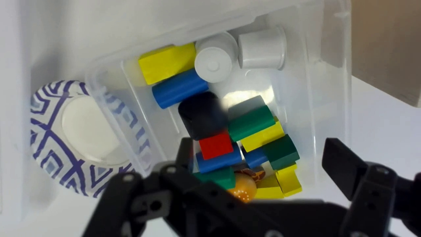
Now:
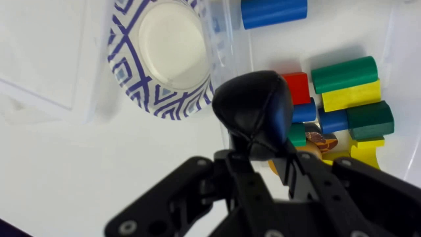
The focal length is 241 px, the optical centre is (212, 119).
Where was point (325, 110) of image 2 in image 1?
[247, 151]
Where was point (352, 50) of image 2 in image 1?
[253, 102]
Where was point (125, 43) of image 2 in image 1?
[49, 137]
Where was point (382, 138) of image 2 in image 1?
[294, 163]
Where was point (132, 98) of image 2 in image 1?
[67, 187]
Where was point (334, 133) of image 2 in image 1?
[261, 165]
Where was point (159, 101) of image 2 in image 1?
[96, 183]
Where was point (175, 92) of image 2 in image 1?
[111, 169]
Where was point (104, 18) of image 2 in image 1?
[22, 123]
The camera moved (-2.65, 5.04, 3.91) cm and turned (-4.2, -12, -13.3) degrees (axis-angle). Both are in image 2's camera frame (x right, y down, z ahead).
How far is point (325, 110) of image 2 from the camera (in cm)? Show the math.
In image 1: (247, 151)
Lens distortion: small
With the camera's turn undone = (247, 151) rotated by (4.2, 12, 13.3) degrees = (293, 148)
Shift in y = 148 - 110 = 38 px
Pixels from centre = 148 - 119 = 29 px
Depth = (focal length · move down - pixels from centre · move ahead) / shift = (241 · 5.04 - 29 · 3.91) / 38 = (1214.64 - 113.39) / 38 = 1101.25 / 38 = 29.0 cm
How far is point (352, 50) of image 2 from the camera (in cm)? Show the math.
In image 1: (253, 102)
Lens distortion: small
With the camera's turn undone = (253, 102) rotated by (4.2, 12, 13.3) degrees = (313, 99)
Shift in y = 99 - 50 = 49 px
Pixels from centre = 99 - 119 = -20 px
Depth = (focal length · move down - pixels from centre · move ahead) / shift = (241 · 5.04 - (-20) · 3.91) / 49 = (1214.64 - (-78.2)) / 49 = 1292.84 / 49 = 26.4 cm
